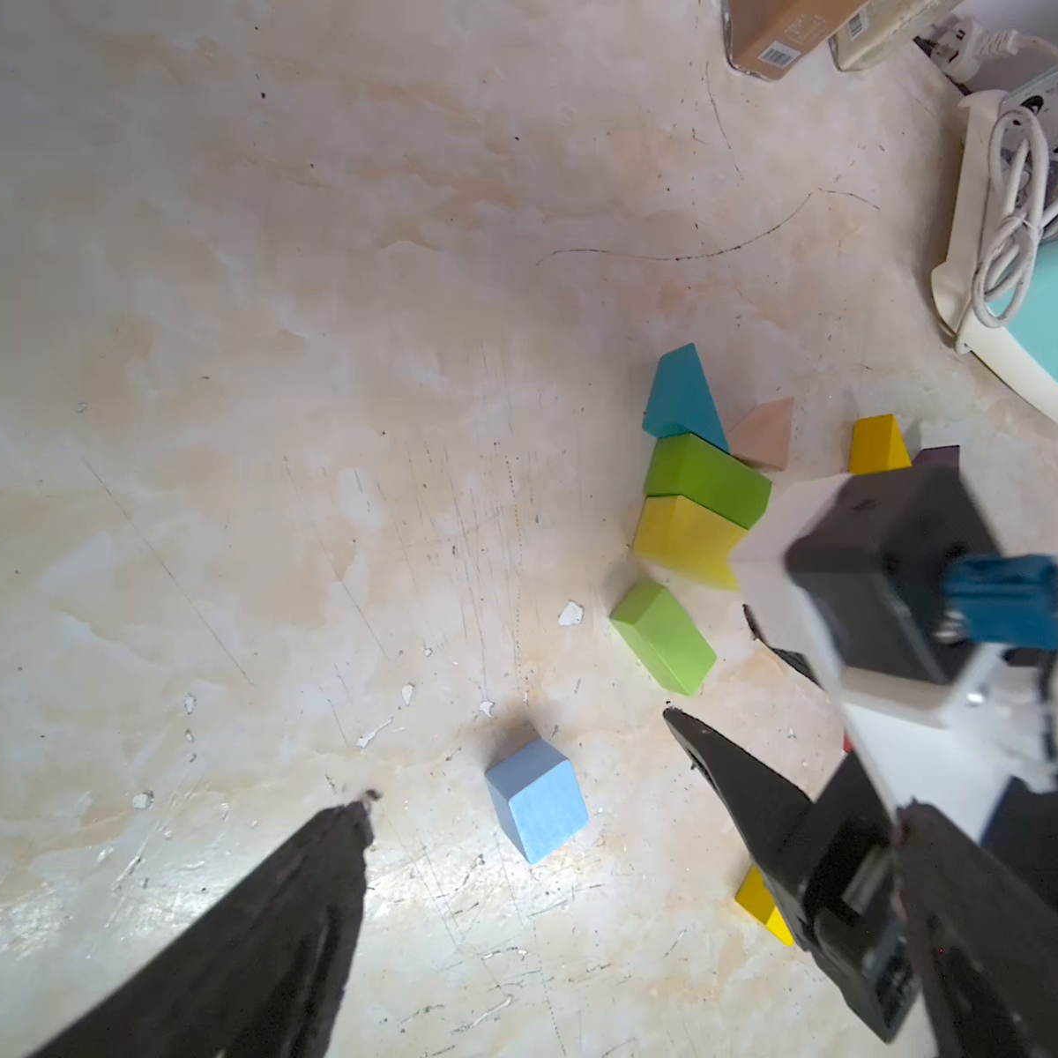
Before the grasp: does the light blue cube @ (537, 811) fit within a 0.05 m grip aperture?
Yes
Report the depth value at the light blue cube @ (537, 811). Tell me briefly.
0.244 m or so.
